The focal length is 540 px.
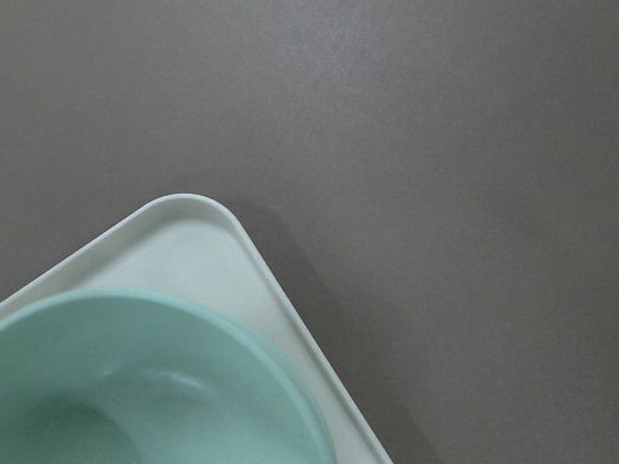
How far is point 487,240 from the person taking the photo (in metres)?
0.25

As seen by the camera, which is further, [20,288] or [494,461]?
[20,288]

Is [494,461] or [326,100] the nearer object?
[494,461]

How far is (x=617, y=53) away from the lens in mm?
254

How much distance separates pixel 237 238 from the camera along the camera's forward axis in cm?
25.4

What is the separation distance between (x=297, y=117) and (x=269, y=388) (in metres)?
0.13

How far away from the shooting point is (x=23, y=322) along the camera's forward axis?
17.9cm

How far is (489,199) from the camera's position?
0.25 meters

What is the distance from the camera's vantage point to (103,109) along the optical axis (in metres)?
0.28

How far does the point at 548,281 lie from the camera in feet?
0.79

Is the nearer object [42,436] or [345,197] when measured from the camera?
[42,436]

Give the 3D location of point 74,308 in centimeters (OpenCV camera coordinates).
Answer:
(-8.1, 2.6, 18.3)

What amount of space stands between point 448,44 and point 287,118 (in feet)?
0.28

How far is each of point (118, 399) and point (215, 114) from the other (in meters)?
0.14

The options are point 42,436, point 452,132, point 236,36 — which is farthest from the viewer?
point 236,36

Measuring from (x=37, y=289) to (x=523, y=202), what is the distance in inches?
9.11

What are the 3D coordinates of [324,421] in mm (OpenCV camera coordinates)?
(7, 83, 237)

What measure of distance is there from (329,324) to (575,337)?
10.6cm

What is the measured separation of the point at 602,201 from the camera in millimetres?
243

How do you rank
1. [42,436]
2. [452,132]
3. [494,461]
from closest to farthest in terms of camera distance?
1. [42,436]
2. [494,461]
3. [452,132]

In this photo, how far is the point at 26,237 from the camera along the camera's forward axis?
10.62 inches

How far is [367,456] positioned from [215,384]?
0.248ft

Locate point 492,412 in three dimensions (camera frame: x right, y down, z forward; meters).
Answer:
(0.078, 0.077, 0.234)
